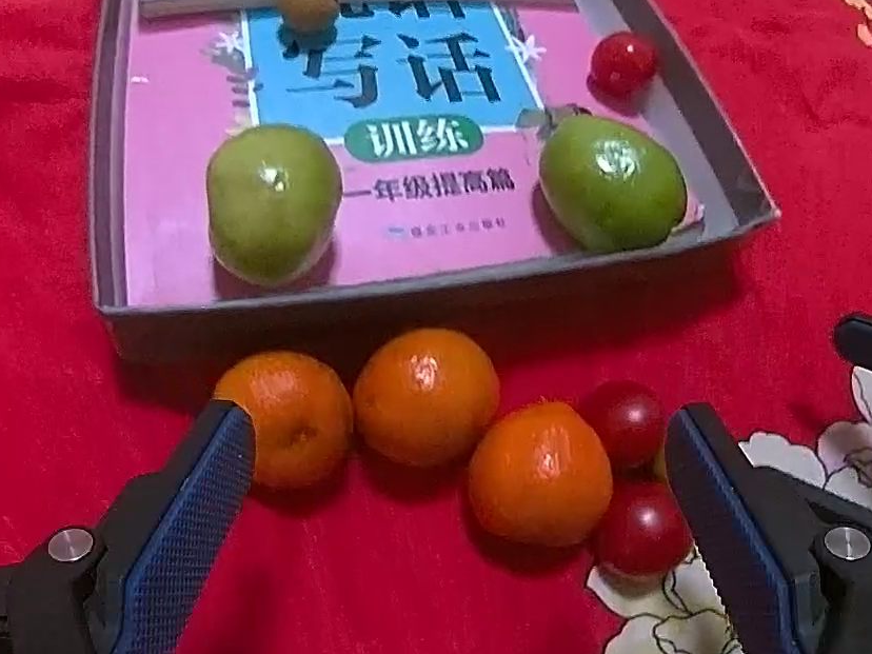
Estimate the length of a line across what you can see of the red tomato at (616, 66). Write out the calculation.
Real span ≈ 2.9 cm
Edges: (590, 57), (654, 79)
Span in the image = √((654 - 590)² + (79 - 57)²) = 68 px
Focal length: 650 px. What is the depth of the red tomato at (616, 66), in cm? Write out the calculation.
Distance = focal length · real span / span in the image = 650 · 2.9 / 68 = 27.7 cm
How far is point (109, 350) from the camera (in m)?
0.166
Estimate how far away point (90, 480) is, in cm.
14.7
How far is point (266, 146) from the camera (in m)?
0.171
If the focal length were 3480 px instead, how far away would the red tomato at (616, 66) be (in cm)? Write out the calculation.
Distance = focal length · real span / span in the image = 3480 · 2.9 / 68 = 148.4 cm
